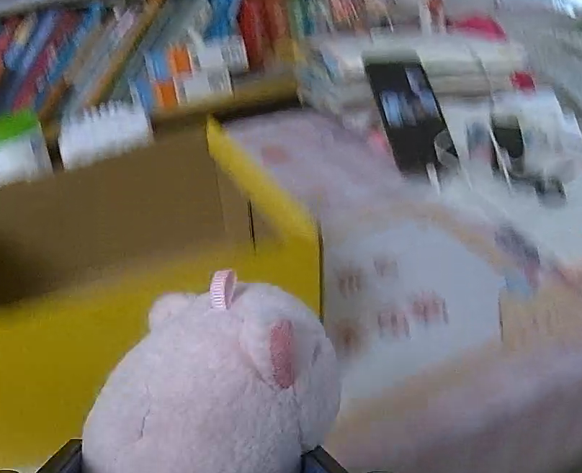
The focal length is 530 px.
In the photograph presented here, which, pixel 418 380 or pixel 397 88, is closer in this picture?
pixel 418 380

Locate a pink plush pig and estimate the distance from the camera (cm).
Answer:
(209, 422), 10.3 cm

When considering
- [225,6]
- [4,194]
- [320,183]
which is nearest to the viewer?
[4,194]

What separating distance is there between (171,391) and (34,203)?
37.8cm

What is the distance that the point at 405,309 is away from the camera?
42.0cm

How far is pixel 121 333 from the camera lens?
267 millimetres

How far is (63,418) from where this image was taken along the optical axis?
0.916ft

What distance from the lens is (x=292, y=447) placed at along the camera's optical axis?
110 millimetres

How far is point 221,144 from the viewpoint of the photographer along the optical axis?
16.60 inches

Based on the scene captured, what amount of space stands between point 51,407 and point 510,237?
1.428 feet

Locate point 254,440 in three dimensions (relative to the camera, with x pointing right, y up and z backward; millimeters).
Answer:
(-7, -42, -105)

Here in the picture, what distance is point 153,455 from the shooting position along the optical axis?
99 mm

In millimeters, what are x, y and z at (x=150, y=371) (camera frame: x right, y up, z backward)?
(-30, -28, -109)

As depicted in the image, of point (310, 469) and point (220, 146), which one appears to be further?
point (220, 146)

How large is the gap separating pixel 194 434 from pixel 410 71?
0.62m

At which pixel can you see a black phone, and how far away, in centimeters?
(415, 116), 62.0 centimeters

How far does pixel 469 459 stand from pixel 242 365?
0.30m

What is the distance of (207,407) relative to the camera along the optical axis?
104 millimetres

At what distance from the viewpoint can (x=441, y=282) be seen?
17.68 inches
